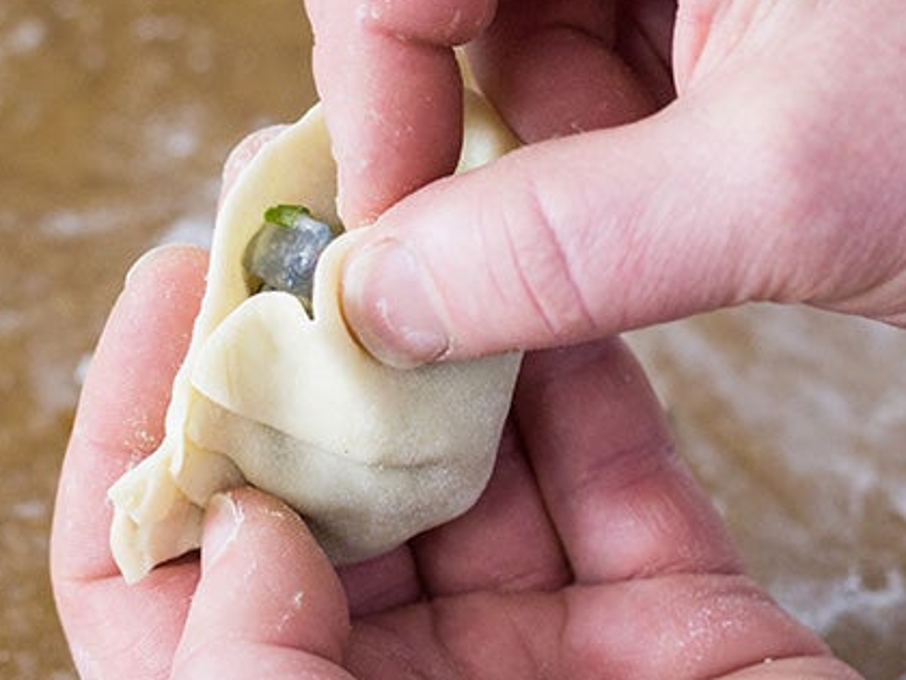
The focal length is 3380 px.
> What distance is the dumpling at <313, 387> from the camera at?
48 cm
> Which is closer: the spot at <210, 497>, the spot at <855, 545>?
the spot at <210, 497>
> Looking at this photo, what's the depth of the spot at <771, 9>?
43 cm
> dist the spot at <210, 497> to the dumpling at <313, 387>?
2 cm
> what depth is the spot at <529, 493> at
51 cm
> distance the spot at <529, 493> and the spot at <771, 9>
11 cm
